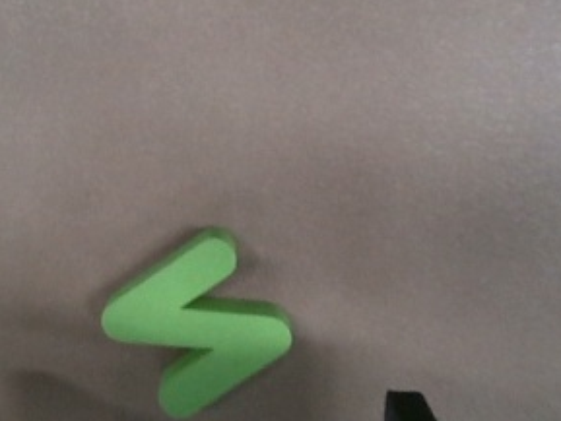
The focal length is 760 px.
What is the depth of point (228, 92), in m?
0.158
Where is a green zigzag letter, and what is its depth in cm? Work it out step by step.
Location: (237, 336)
Opposite edges: (156, 265), (238, 386)
Apparent size = √((238 - 156)² + (386 - 265)²) = 146 px
Actual size ≈ 3.1 cm
Distance from the camera = focal length × actual size / apparent size = 760 × 3.1 / 146 = 16.1 cm
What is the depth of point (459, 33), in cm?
15.6
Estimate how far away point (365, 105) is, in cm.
15.8
